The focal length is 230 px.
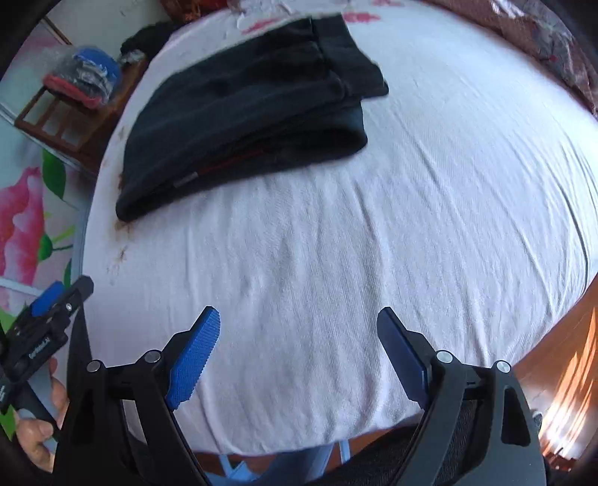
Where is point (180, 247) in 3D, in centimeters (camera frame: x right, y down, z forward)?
(-11.4, -0.3, 20.4)

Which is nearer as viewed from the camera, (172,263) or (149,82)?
(172,263)

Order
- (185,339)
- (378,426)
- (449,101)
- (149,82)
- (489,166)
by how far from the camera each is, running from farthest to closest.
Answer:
(149,82) > (449,101) > (489,166) > (378,426) > (185,339)

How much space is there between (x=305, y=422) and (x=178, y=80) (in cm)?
41.3

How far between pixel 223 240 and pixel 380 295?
13.6 cm

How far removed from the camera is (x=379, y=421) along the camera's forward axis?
0.133 m

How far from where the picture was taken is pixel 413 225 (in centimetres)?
16.2

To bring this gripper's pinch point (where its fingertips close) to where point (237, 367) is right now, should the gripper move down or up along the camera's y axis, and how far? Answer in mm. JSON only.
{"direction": "down", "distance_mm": 57}

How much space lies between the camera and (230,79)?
0.630 ft

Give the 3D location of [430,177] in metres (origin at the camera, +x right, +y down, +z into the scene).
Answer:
(0.113, -0.062, 0.167)

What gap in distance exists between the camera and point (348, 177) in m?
0.183

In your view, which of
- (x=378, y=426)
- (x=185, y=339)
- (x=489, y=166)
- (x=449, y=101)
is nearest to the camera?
(x=185, y=339)

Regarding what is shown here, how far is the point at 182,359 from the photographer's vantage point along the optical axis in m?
0.071

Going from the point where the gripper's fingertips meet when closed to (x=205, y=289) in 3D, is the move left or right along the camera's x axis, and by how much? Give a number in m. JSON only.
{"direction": "left", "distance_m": 0.081}

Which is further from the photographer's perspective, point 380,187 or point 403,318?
point 380,187

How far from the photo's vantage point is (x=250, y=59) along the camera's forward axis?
0.641ft

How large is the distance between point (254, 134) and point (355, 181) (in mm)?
91

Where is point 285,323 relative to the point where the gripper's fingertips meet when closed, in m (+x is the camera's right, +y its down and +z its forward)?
(-0.010, 0.018, 0.037)

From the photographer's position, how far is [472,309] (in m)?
0.136

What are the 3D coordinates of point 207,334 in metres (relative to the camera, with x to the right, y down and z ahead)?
(-0.043, 0.040, 0.099)

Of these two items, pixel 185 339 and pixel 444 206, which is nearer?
pixel 185 339

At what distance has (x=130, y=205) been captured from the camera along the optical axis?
205 mm

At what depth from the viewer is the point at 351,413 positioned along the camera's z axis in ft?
0.455

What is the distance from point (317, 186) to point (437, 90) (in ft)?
0.675

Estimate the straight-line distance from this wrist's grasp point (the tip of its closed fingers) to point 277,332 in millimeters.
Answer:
47

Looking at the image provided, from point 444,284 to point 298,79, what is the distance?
20.7 cm

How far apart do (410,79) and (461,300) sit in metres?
0.257
